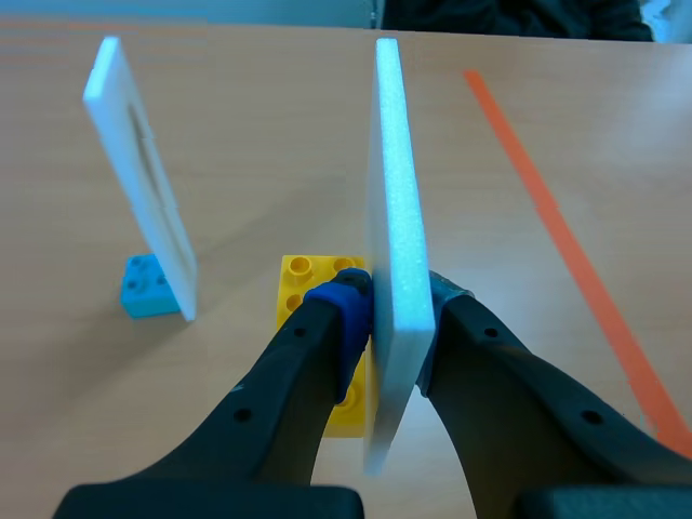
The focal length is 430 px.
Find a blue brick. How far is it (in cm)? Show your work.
Location: (146, 287)
Edge pixels: (141, 254), (152, 316)
Size in the image = √((152 - 141)² + (316 - 254)²) = 63 px
Physical size ≈ 3.8 cm
Depth = focal length · physical size / size in the image = 430 · 3.8 / 63 = 25.9 cm
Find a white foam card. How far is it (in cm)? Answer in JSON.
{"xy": [396, 204], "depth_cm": 8.8}
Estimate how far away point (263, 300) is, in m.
0.265
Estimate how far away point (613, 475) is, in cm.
5.4
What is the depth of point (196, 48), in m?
0.435
